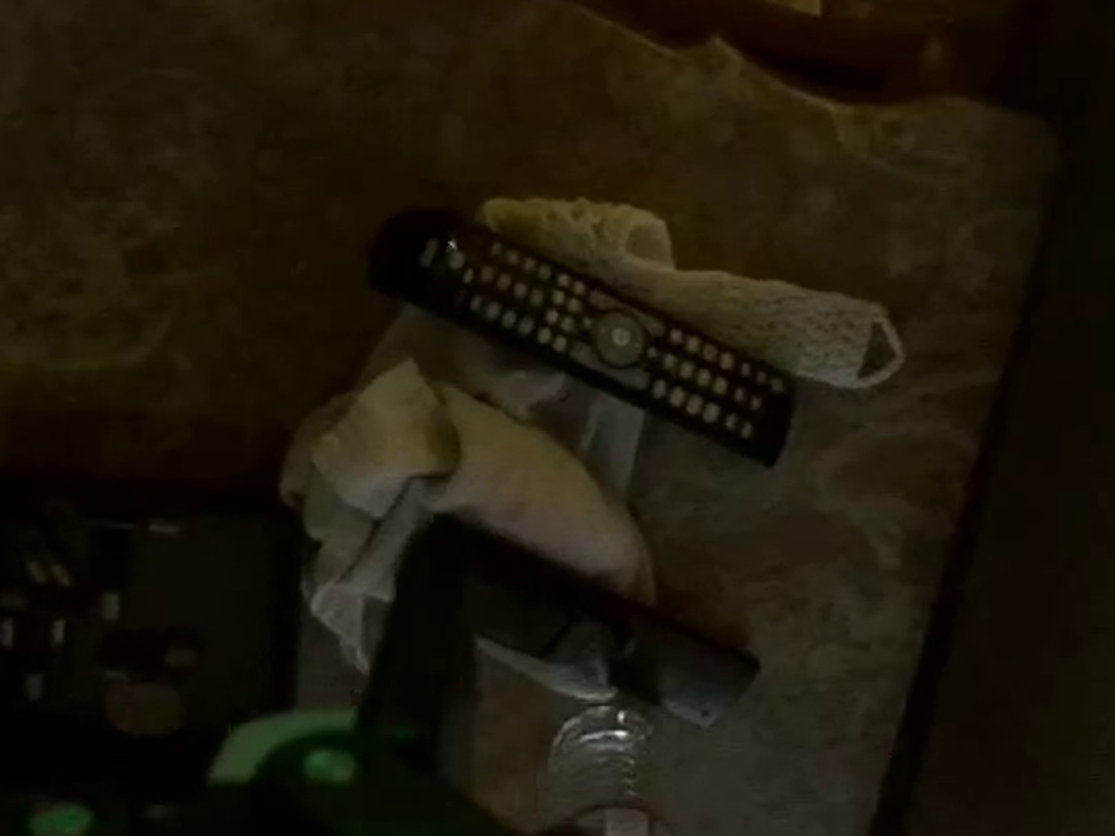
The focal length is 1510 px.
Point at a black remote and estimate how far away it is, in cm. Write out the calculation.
Pixel: (453, 267)
Edges: (381, 235), (789, 420)
Apparent size = sqrt((789 - 381)^2 + (420 - 235)^2) = 448 px
Physical size: about 21.6 cm
Depth = focal length * physical size / apparent size = 1510 * 21.6 / 448 = 72.8 cm
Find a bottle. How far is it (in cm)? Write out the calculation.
Pixel: (599, 797)
Edges: (540, 803), (646, 789)
Apparent size = sqrt((646 - 540)^2 + (803 - 789)^2) = 107 px
Physical size: about 5.9 cm
Depth = focal length * physical size / apparent size = 1510 * 5.9 / 107 = 83.3 cm
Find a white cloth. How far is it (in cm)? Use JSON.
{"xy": [471, 436], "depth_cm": 68.0}
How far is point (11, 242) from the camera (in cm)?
72.2
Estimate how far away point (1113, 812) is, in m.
0.70
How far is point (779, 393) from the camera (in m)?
0.74
